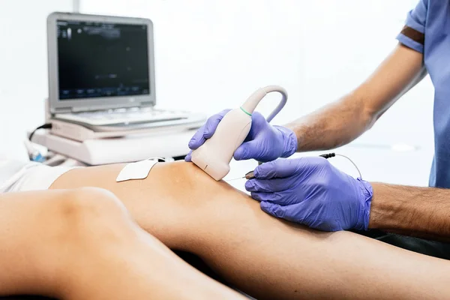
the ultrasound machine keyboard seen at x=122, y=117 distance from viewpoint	149 centimetres.
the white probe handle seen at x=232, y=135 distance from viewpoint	98 centimetres.
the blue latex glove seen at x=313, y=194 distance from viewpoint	96 centimetres.
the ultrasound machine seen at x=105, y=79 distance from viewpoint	160 centimetres.
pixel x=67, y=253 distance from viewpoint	83 centimetres.
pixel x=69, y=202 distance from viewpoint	85 centimetres.
